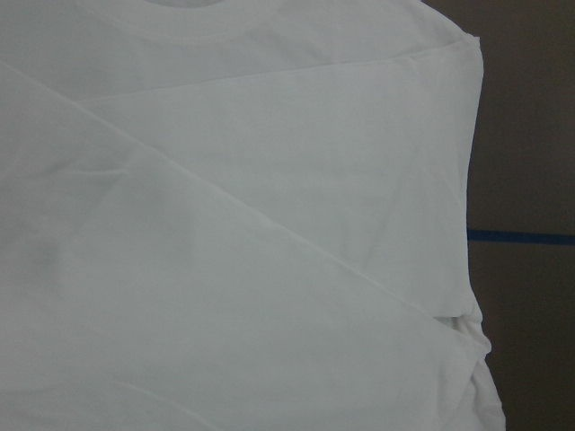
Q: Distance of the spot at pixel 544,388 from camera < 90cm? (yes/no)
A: yes
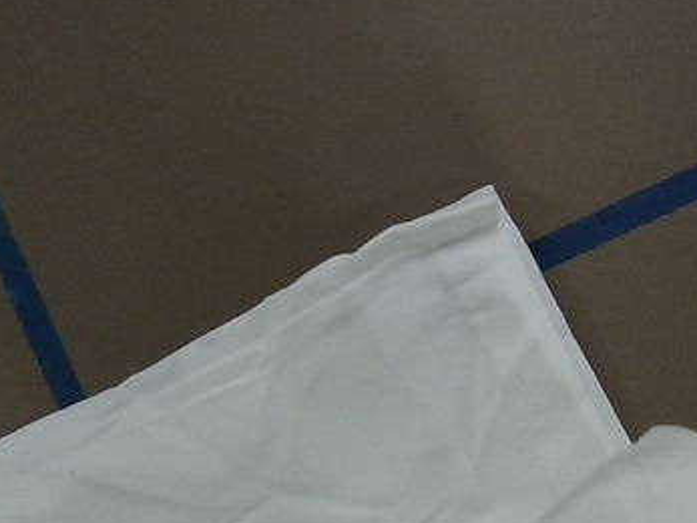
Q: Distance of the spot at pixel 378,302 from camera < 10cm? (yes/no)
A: no
